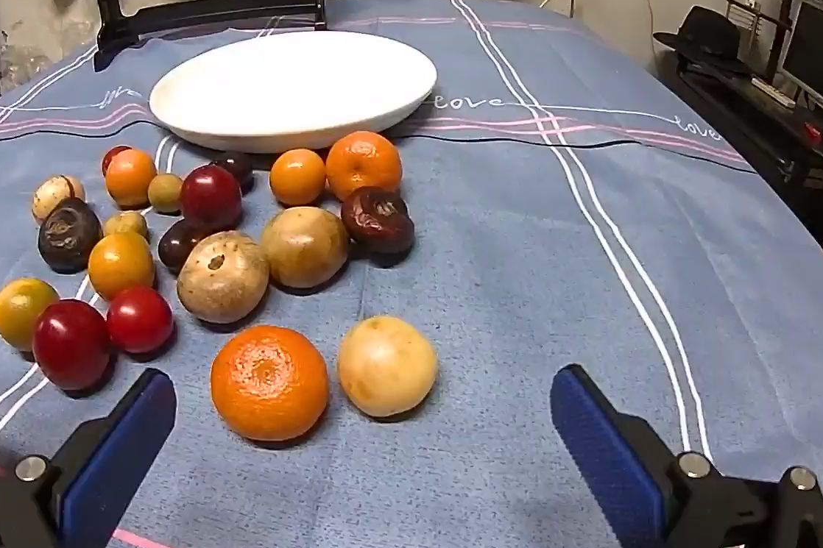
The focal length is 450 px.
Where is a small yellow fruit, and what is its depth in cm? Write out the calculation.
Pixel: (384, 357)
Opposite edges: (349, 331), (420, 402)
Size in the image = sqrt((420 - 349)**2 + (402 - 331)**2) = 100 px
Real size ~ 3.8 cm
Depth = focal length * real size / size in the image = 450 * 3.8 / 100 = 17.1 cm
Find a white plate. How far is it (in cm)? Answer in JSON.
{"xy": [302, 88], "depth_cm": 41.9}
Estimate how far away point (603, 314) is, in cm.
20.5
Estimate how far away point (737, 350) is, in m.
0.178
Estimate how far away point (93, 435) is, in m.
0.072
